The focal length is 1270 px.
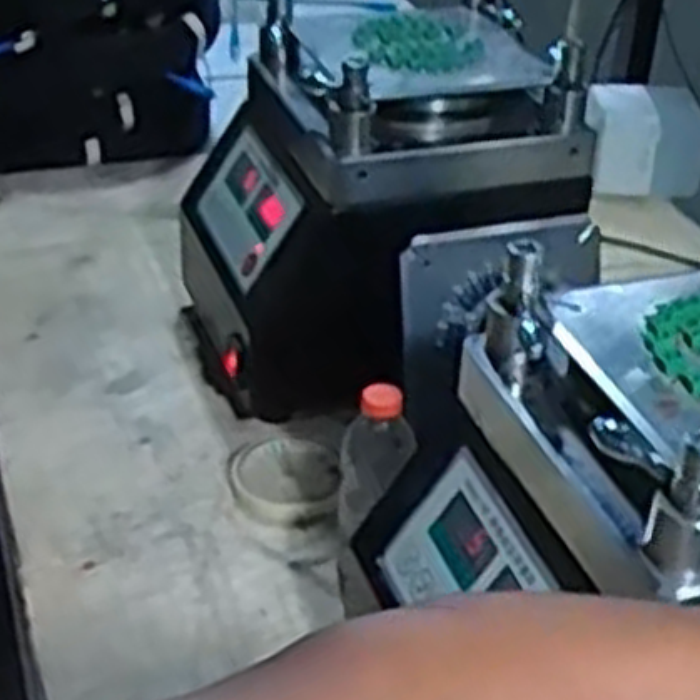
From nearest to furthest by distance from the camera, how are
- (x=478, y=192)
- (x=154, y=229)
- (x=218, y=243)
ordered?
(x=478, y=192), (x=218, y=243), (x=154, y=229)

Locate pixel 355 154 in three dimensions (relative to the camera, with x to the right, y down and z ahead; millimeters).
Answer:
(4, -138, 896)

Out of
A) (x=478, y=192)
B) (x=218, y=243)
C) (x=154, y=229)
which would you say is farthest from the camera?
(x=154, y=229)

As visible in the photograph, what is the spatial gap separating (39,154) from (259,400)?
585 millimetres

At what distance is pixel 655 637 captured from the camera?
302mm

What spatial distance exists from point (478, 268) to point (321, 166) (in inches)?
5.74

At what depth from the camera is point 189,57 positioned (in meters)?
1.393

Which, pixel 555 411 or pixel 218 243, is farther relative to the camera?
pixel 218 243

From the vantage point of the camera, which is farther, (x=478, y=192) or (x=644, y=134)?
(x=644, y=134)

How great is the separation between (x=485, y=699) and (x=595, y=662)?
0.096ft

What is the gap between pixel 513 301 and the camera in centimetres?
66.8

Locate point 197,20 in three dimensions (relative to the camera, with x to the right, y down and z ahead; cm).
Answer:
(-16.1, -35.1, 136.3)

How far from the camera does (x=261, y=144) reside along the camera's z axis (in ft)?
3.355

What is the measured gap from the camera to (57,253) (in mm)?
1257

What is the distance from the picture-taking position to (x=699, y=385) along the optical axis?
23.56 inches

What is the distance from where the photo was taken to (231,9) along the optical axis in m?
1.417

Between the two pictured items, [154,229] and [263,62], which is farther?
[154,229]

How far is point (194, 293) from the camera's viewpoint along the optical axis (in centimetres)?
115.0

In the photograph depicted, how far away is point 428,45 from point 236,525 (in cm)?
39.8

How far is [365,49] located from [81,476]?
389 mm

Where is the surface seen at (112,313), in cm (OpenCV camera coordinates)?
(-20.8, -3.3, 113.6)

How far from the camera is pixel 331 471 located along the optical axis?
96.6 cm

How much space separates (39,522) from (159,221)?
439mm
